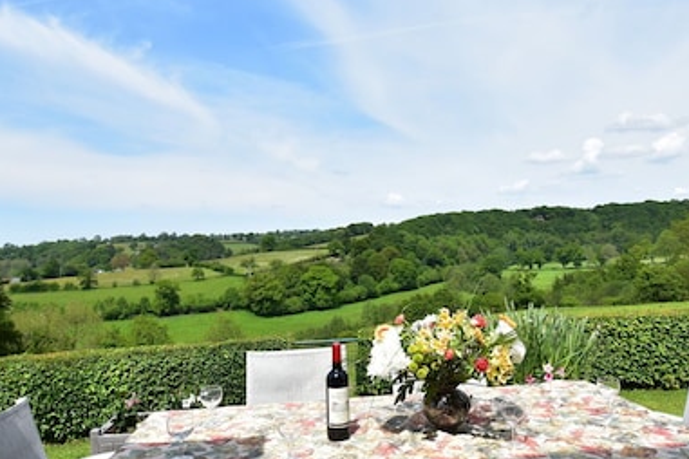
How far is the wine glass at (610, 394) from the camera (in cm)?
274.3
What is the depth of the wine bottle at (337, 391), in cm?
202.3
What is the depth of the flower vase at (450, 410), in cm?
210.7
